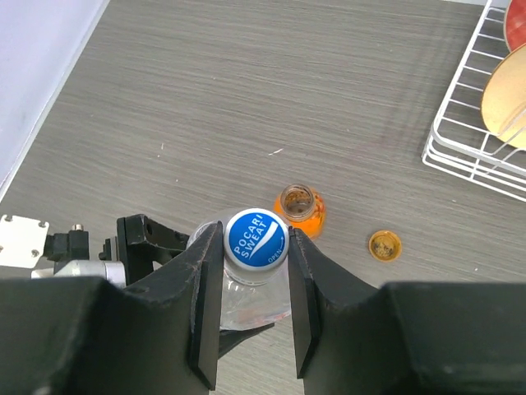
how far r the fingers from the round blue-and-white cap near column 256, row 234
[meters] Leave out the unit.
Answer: 0.011
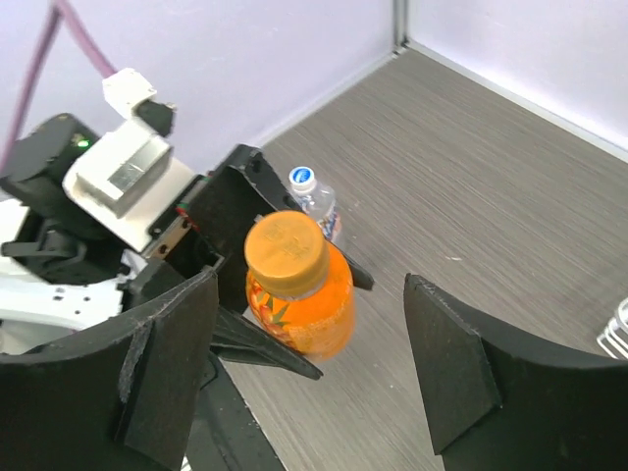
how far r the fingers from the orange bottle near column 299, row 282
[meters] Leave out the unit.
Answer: 0.035
